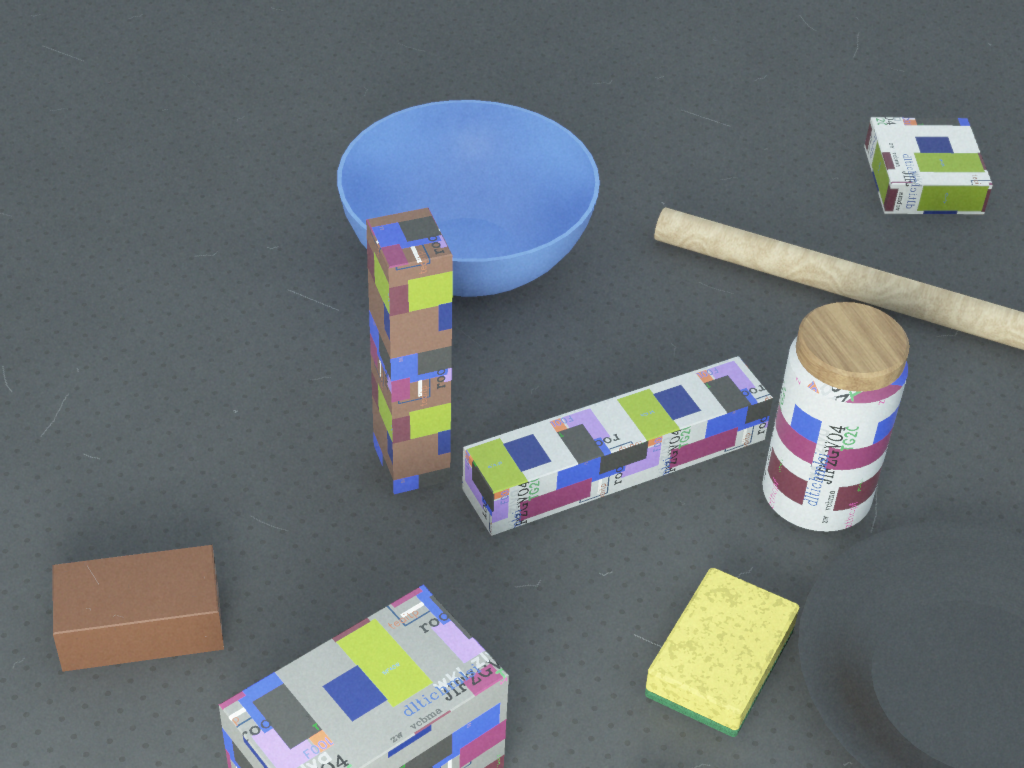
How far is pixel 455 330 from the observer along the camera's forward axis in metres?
1.177

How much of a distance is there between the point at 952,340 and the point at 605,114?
350 millimetres

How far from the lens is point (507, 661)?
0.977 metres

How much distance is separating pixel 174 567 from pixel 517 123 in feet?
1.491

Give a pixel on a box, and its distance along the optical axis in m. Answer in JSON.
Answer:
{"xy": [614, 444], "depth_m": 1.048}

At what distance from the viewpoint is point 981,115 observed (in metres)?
1.383

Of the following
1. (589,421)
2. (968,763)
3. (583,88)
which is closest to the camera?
(968,763)

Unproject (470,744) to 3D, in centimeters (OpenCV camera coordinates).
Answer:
(-2.1, 18.6, 87.0)

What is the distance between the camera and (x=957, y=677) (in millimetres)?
975

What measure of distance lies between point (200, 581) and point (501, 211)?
0.419m

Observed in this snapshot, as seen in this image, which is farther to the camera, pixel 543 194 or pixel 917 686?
pixel 543 194

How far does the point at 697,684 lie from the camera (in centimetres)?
94.0

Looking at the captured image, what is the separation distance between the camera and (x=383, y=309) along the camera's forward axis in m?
0.971

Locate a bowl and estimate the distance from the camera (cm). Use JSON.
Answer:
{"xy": [476, 186], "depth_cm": 126.7}

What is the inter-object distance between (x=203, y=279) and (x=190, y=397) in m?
0.119

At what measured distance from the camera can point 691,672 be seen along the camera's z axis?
3.102 feet

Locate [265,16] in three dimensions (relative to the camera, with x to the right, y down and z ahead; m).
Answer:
(-0.212, -0.317, 1.451)

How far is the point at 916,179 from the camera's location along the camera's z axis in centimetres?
126.9

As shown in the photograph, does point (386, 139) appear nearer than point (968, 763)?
No
